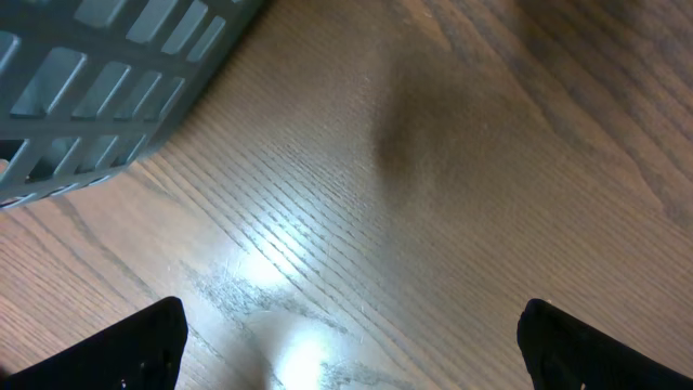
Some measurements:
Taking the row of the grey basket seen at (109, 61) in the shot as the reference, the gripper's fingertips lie below it.
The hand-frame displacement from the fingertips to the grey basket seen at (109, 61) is 8.5 cm to the left, 6.1 cm up and 6.1 cm forward.
